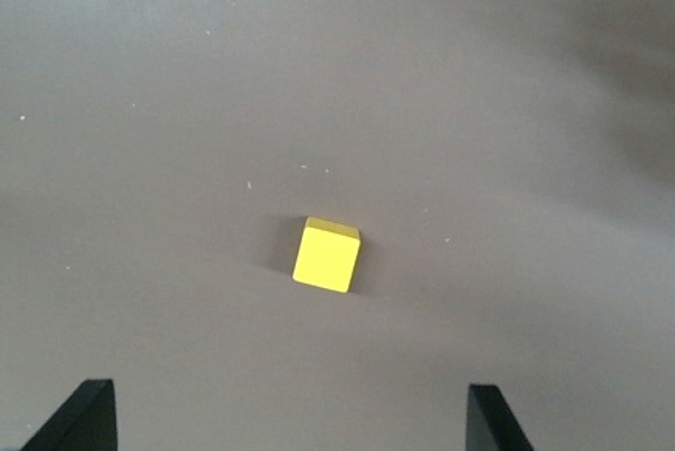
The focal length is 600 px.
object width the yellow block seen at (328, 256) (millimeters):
53
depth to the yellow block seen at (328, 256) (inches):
21
